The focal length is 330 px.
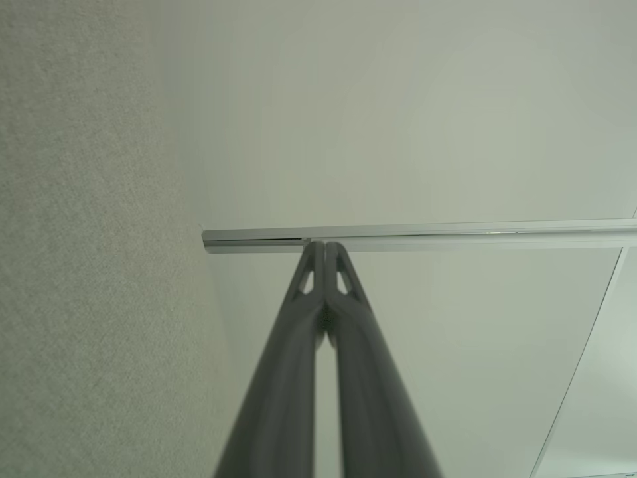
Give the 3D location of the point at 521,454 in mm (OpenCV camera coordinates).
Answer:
(674, 716, 1045)

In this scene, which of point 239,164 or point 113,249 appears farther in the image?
point 239,164

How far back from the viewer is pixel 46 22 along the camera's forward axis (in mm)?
187

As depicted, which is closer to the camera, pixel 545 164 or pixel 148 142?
pixel 148 142

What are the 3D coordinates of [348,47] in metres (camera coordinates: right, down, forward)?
(0.056, -0.347, 0.572)

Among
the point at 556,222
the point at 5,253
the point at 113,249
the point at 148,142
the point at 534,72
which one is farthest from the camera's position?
the point at 556,222

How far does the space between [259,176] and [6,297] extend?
556 mm

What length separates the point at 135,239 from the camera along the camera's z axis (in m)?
0.27

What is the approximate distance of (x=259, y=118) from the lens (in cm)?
63.4

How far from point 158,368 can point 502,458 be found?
123.9cm

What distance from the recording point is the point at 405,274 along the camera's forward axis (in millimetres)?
790

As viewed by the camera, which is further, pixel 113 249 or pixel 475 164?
pixel 475 164

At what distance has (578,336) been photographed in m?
0.83

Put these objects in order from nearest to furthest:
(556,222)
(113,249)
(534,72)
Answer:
(113,249) → (534,72) → (556,222)

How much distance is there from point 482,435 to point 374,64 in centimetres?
112.0

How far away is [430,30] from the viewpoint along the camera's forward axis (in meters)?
0.56

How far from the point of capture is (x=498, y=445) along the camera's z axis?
3.382 feet

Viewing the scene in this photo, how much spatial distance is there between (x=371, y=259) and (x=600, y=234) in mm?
530

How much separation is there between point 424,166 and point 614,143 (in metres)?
0.41

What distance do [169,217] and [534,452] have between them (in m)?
1.33

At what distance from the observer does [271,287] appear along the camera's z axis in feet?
2.72

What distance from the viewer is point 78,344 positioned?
0.670 feet

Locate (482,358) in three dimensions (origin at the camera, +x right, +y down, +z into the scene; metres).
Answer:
(0.453, 0.330, 0.884)
